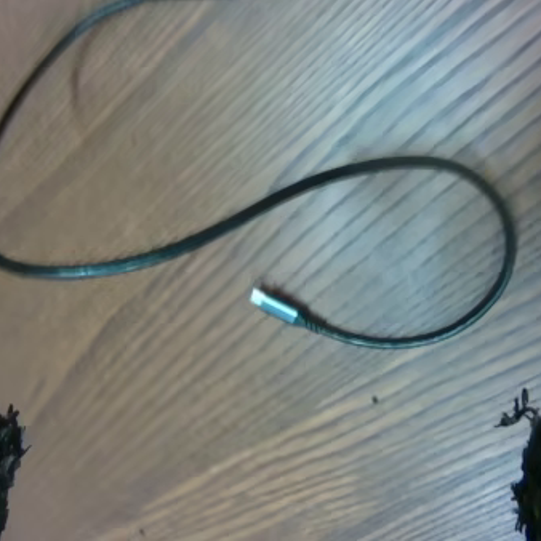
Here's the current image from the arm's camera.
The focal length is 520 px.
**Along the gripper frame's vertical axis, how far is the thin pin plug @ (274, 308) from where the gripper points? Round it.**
down by 8 cm

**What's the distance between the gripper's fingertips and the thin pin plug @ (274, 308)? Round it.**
20 cm

